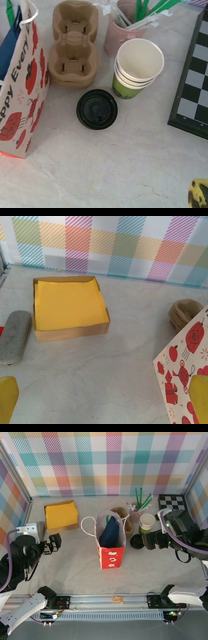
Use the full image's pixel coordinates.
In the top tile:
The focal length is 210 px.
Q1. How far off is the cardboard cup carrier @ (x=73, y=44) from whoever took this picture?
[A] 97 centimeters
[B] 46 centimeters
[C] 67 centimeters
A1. B

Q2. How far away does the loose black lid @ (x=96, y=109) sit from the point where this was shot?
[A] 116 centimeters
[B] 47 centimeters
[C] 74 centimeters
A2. B

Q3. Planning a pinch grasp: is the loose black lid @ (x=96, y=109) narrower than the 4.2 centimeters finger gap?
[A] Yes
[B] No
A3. B

